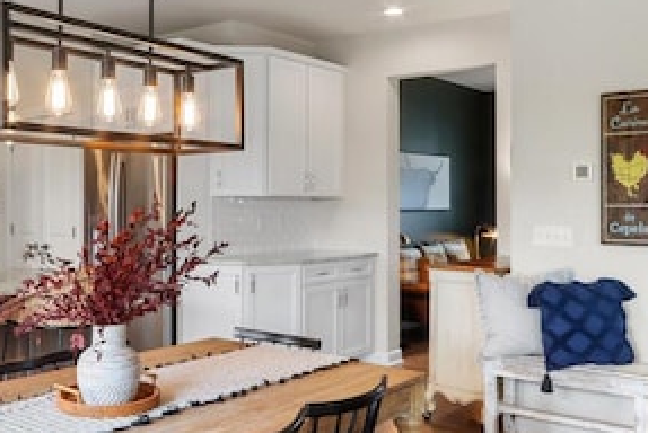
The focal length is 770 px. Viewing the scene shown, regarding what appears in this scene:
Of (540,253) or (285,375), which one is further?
(540,253)

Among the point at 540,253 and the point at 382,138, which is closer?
the point at 540,253

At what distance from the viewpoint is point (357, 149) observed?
639cm

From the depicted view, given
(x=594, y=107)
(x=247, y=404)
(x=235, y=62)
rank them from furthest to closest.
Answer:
1. (x=594, y=107)
2. (x=235, y=62)
3. (x=247, y=404)

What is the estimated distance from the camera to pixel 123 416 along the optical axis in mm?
2009

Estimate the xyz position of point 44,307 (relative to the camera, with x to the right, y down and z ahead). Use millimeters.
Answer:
(-772, 253, 2044)

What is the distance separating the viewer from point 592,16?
4.30 metres

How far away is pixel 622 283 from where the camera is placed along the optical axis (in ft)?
13.8

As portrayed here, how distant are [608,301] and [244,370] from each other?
226 cm

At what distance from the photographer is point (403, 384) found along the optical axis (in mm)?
2529

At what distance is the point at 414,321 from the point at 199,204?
2.84m

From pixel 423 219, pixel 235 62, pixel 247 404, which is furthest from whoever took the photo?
pixel 423 219

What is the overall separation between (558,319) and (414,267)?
3.41 meters

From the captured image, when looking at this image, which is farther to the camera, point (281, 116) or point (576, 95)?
point (281, 116)

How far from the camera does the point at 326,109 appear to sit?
20.2ft

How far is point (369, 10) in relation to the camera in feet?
18.1

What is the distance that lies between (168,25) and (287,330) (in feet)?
8.32

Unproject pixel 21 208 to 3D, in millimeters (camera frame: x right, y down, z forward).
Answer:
(-2728, -69, 6642)

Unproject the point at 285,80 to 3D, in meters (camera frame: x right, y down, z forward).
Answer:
(-0.30, -1.01, 5.68)

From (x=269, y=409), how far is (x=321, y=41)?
4746 mm

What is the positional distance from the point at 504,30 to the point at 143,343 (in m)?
3.48

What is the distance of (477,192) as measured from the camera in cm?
984

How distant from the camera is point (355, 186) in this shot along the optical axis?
21.1ft
